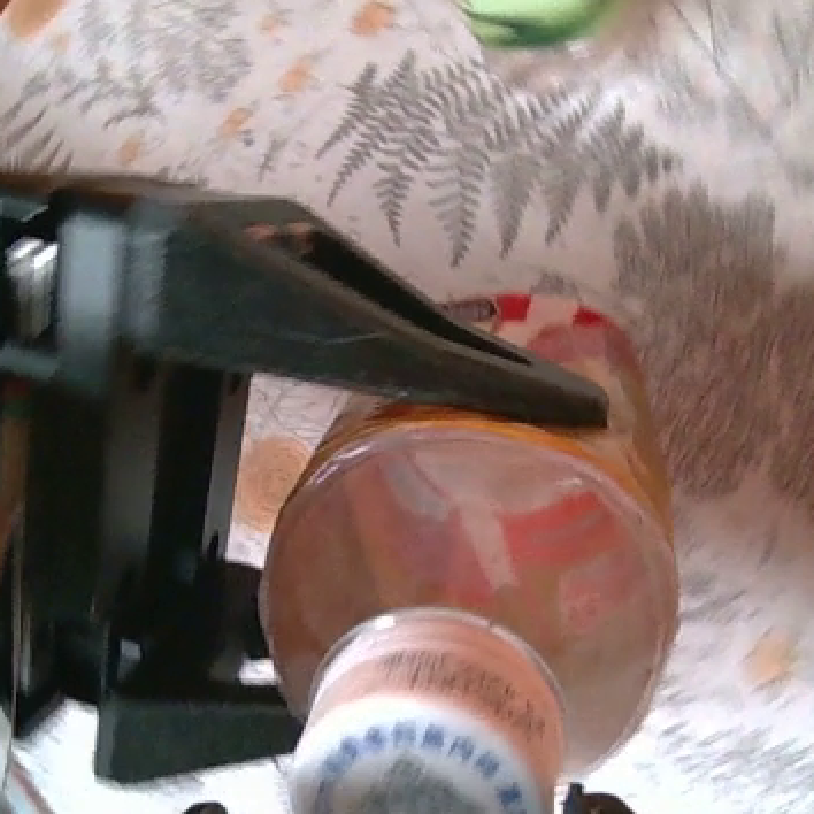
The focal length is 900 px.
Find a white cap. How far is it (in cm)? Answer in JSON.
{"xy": [421, 776], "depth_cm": 9.3}
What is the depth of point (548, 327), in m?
0.204
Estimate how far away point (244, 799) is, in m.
0.325
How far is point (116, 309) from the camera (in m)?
0.131
